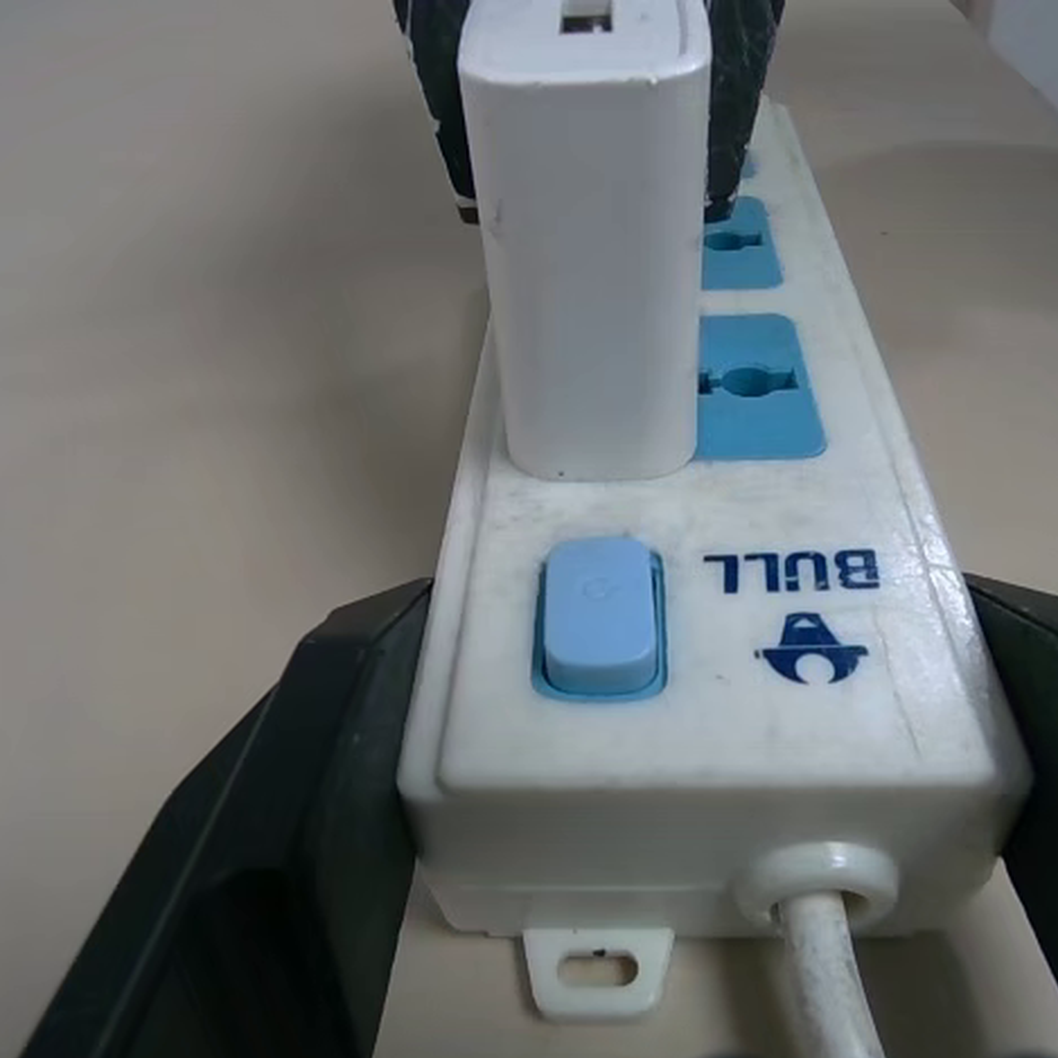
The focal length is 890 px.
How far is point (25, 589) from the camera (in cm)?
13.5
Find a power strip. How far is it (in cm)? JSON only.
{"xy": [817, 738], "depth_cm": 7.9}
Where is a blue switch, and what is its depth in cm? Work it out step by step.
Position in the image: (596, 607)
Endpoints: (540, 616), (657, 616)
Apparent size = 657 - 540 = 117 px
Physical size: about 1.1 cm
Distance = focal length * physical size / apparent size = 890 * 1.1 / 117 = 8.4 cm
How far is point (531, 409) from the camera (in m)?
0.098
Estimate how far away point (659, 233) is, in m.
0.083
